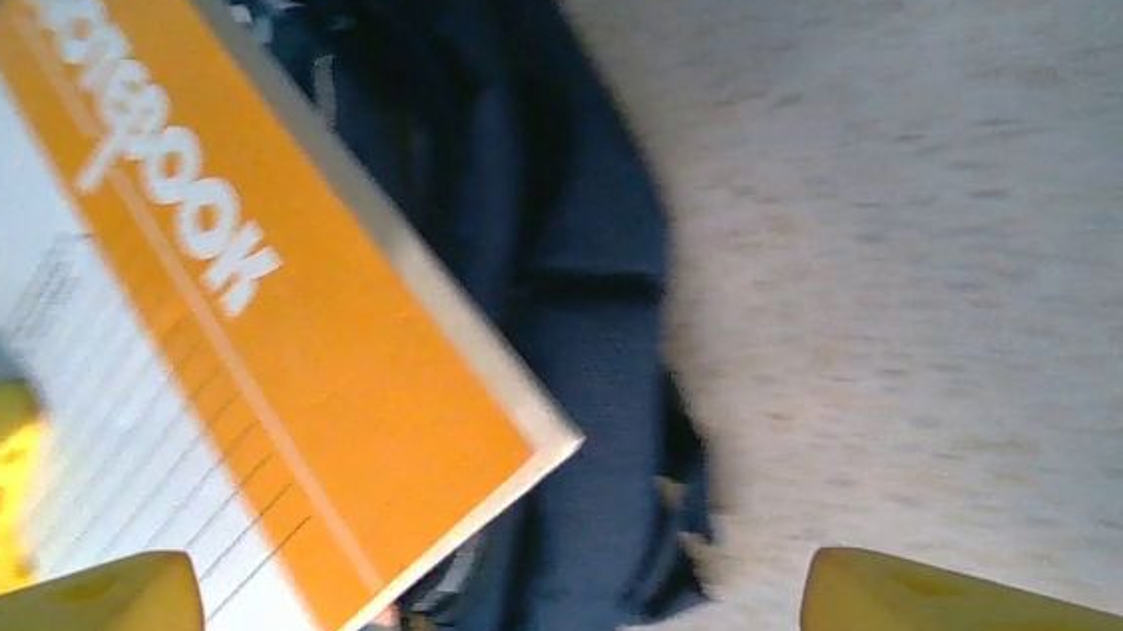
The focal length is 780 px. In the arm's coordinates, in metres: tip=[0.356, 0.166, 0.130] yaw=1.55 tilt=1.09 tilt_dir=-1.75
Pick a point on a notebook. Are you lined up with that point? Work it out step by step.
Notebook: at (229, 313)
Where the gripper would land if lowered straight down: (1060, 384)
Offset right in the picture ≈ -0.099 m
Offset up in the picture ≈ 0.007 m
Picture right, in the arm's axes = (cos(yaw), sin(yaw)) = (cos(1.55), sin(1.55)) = (0.021, 1.000)
Picture up, in the arm's axes = (-sin(yaw), cos(yaw)) = (-1.000, 0.021)
Move = offset right × picture right + offset up × picture up = -0.099 × (0.021, 1.000) + 0.007 × (-1.000, 0.021) = (-0.009, -0.099) m
New position = tip + move = (0.356, 0.166) + (-0.009, -0.099) = (0.347, 0.067) m
Length of the move = √((-0.009)² + (-0.099)²) = 0.099 m
Lined up (within 0.02 m)? 0.099 ≥ 0.02, so no
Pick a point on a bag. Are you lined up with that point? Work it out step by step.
Bag: at (548, 253)
Where the gripper would land if lowered straight down: (1060, 384)
Offset right in the picture ≈ -0.122 m
Offset up in the picture ≈ 0.002 m
Picture right, in the arm's axes = (cos(yaw), sin(yaw)) = (cos(1.55), sin(1.55)) = (0.021, 1.000)
Picture up, in the arm's axes = (-sin(yaw), cos(yaw)) = (-1.000, 0.021)
Move = offset right × picture right + offset up × picture up = -0.122 × (0.021, 1.000) + 0.002 × (-1.000, 0.021) = (-0.005, -0.122) m
New position = tip + move = (0.356, 0.166) + (-0.005, -0.122) = (0.351, 0.044) m
Length of the move = √((-0.005)² + (-0.122)²) = 0.122 m
Lined up (within 0.02 m)? 0.122 ≥ 0.02, so no
